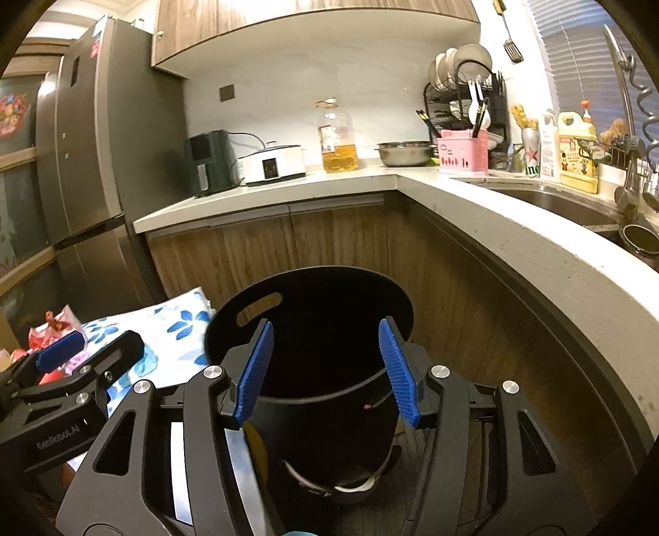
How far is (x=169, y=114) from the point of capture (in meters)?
0.942

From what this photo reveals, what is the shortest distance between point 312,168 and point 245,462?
46.81 inches

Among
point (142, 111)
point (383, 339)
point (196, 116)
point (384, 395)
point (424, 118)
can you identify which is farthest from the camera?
point (196, 116)

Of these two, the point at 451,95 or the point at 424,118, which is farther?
the point at 451,95

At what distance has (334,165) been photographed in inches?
40.15

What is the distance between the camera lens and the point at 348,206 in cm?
76.0

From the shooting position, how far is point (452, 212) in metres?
0.340

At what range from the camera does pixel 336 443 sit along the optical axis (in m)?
0.197

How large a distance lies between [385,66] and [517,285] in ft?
4.301

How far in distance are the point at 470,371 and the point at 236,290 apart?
0.799 meters

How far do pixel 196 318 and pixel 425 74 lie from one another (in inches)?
58.27

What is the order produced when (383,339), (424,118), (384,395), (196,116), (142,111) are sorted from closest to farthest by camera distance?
(383,339) < (384,395) < (424,118) < (142,111) < (196,116)

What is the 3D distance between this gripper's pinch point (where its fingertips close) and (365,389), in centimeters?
7.4

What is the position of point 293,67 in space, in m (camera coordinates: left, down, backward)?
(0.172, -1.025, -1.016)

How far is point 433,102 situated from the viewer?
1.022 m

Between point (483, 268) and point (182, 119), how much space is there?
4.977 feet

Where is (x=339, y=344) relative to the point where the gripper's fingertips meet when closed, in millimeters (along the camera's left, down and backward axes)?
(-19, 92, -250)

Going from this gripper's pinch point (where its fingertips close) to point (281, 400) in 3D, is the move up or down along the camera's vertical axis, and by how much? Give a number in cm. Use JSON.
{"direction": "down", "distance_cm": 6.2}

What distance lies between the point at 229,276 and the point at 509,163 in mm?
1172

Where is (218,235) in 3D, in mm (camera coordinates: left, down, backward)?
(372, -93, -808)

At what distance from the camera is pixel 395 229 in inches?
30.77

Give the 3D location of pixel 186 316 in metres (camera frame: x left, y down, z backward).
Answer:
(0.278, 0.108, -0.436)

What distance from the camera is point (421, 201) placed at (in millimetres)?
492

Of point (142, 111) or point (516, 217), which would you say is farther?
point (142, 111)

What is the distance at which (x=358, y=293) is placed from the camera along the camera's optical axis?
34.4 cm

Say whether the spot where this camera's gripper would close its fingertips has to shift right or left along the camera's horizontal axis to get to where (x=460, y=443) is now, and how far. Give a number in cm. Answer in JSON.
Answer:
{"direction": "right", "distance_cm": 3.4}
